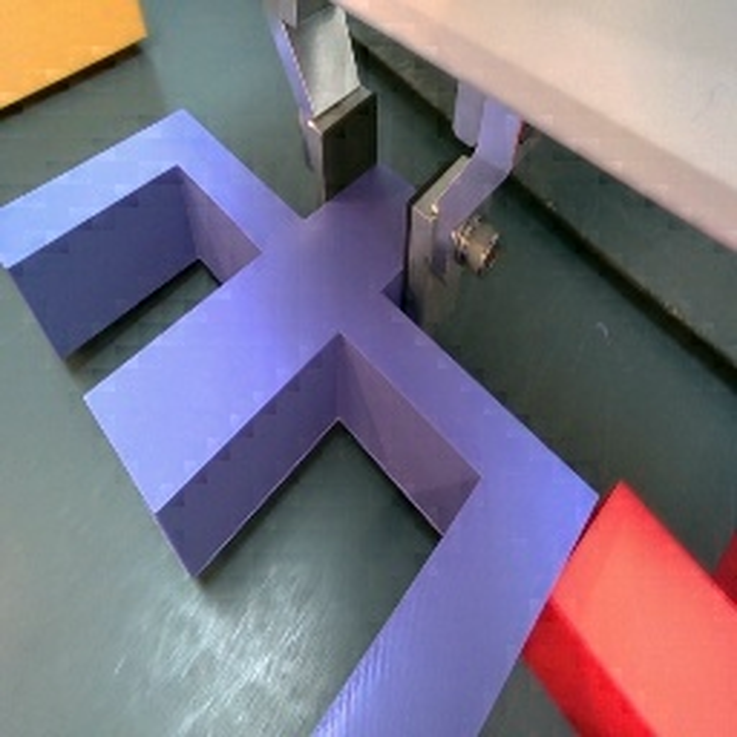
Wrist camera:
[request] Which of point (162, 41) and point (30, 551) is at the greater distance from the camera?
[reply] Point (162, 41).
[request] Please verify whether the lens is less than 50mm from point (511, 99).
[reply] No.
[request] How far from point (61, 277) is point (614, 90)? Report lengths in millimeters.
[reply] 148mm.
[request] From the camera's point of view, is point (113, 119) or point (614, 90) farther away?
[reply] Point (113, 119).
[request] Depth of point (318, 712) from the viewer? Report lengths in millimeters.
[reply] 111mm.
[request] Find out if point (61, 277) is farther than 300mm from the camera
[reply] No.
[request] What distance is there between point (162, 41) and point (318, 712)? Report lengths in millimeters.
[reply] 247mm.
